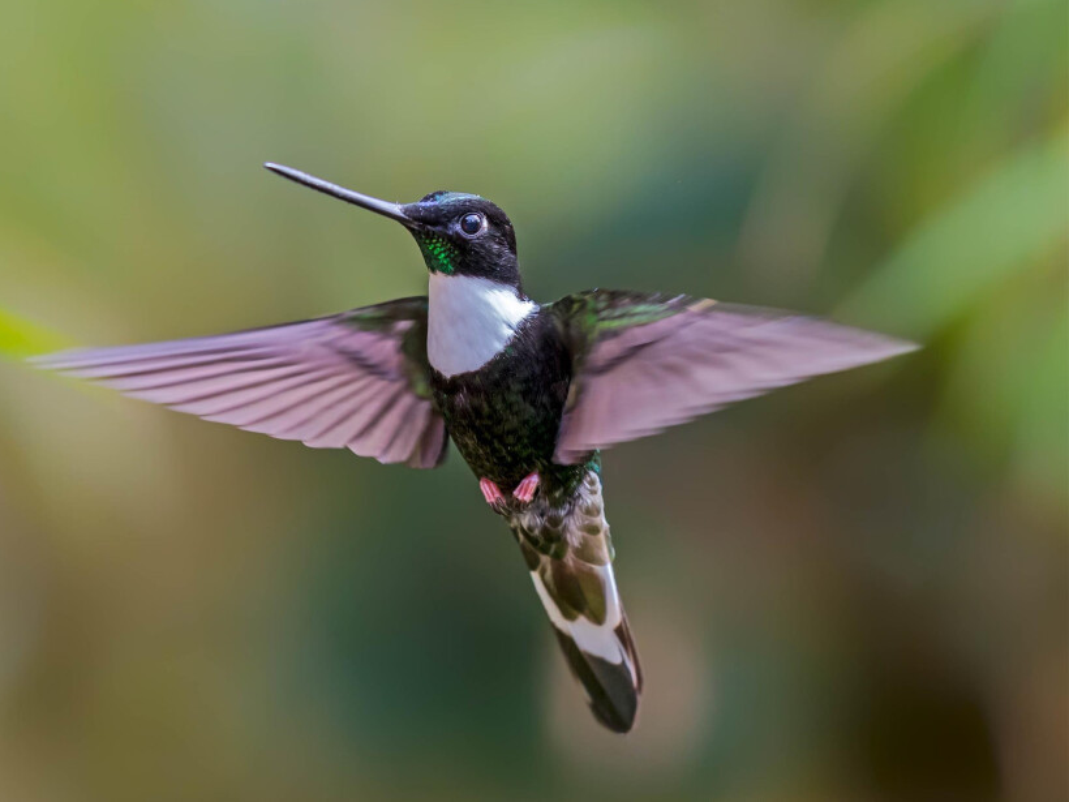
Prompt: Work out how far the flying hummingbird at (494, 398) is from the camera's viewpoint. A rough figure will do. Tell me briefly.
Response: Roughly 26 centimetres.

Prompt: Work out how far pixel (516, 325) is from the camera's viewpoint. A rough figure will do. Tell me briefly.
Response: Roughly 26 centimetres.

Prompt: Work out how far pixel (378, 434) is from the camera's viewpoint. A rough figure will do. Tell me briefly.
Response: Roughly 29 centimetres.

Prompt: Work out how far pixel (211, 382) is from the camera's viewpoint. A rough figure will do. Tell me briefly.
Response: Roughly 26 centimetres.

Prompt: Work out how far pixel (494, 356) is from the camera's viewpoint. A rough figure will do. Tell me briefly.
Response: Roughly 26 centimetres.

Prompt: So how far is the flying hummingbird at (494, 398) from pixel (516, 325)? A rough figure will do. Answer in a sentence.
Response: I get 1 centimetre.

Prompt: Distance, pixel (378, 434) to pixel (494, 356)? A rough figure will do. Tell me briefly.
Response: 4 centimetres

